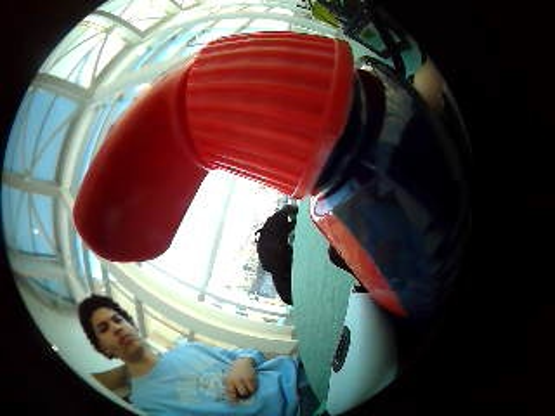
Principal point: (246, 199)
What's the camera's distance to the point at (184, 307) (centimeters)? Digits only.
102.7
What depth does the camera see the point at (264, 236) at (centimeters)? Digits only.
81.9
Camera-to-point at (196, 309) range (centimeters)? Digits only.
105.9
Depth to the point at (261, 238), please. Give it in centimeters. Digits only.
83.0
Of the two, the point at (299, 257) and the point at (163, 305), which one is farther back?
point at (163, 305)
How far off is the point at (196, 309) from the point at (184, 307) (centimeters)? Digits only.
12.4
